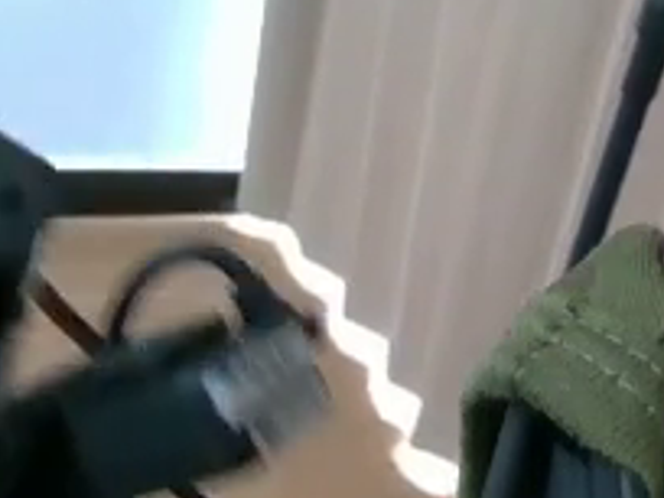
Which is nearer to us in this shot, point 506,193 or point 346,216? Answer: Point 506,193
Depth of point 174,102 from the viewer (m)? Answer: Around 1.89 metres
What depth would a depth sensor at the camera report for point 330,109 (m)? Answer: Around 1.48 metres
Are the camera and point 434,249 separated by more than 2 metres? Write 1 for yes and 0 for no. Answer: 0
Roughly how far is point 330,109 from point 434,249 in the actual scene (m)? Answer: Around 0.30 metres
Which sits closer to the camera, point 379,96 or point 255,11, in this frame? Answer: Point 379,96
